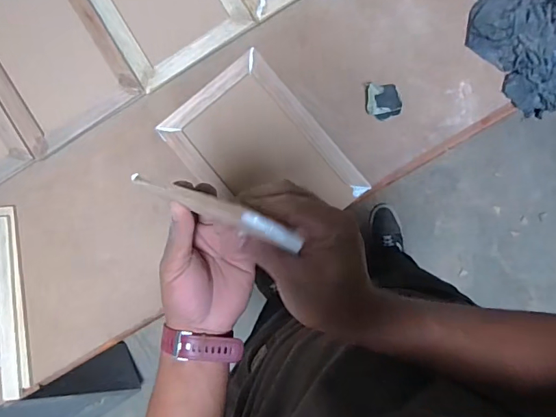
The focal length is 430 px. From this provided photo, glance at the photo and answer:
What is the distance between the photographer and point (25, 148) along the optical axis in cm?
70.8

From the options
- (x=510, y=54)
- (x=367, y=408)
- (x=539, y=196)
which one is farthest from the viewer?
(x=539, y=196)

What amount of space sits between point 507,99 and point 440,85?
104 millimetres

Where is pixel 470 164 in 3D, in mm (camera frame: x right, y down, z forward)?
(630, -143, 1418)

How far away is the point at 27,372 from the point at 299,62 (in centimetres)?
67.6

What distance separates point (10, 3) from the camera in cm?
71.2

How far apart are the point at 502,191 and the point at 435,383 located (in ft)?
4.077

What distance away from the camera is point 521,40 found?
2.144 ft

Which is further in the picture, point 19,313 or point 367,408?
point 19,313

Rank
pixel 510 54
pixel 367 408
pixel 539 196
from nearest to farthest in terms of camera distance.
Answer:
1. pixel 367 408
2. pixel 510 54
3. pixel 539 196

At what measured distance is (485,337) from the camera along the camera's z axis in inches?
13.54

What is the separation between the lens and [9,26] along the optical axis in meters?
0.713

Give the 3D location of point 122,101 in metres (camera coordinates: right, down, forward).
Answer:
(-0.249, -0.172, 0.698)

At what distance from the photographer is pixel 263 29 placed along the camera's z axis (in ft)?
2.296

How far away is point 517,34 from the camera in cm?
65.4

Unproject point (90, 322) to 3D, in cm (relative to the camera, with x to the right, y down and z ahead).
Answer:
(-31.9, 19.4, 73.6)

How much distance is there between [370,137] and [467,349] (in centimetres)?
43.9

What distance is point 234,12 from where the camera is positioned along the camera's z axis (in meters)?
0.694

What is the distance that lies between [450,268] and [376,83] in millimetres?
919

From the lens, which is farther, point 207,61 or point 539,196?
point 539,196

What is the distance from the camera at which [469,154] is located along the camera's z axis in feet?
4.641

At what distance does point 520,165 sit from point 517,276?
0.361 m

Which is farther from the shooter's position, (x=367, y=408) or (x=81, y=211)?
(x=81, y=211)
